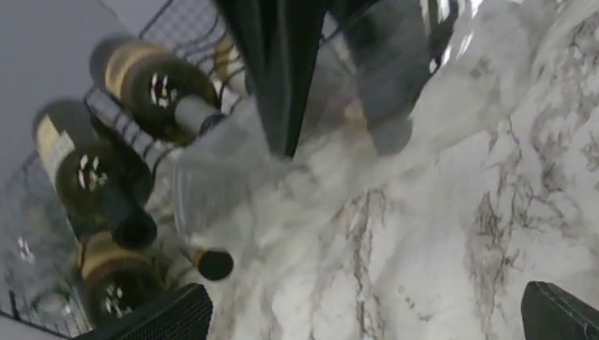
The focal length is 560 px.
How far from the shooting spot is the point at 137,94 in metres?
0.508

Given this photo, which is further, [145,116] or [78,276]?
[78,276]

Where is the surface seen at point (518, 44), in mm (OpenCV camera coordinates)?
(75, -43, 187)

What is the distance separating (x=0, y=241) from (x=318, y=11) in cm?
45.8

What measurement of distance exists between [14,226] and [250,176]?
362mm

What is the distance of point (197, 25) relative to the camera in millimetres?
852

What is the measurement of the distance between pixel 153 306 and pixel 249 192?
15.9cm

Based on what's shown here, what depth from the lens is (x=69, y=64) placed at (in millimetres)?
801

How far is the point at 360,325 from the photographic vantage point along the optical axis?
428 millimetres

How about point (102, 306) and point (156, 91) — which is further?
point (102, 306)

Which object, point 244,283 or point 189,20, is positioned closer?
point 244,283

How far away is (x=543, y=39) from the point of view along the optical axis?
187 mm

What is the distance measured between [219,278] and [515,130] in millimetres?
274

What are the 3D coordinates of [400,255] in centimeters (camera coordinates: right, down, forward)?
(8.1, 6.9, 44.3)

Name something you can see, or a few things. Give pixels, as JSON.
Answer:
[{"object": "clear bottle", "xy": [486, 24]}]

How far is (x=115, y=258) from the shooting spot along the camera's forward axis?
1.892ft

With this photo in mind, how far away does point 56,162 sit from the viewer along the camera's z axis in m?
0.501

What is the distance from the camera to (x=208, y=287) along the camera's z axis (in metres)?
0.579
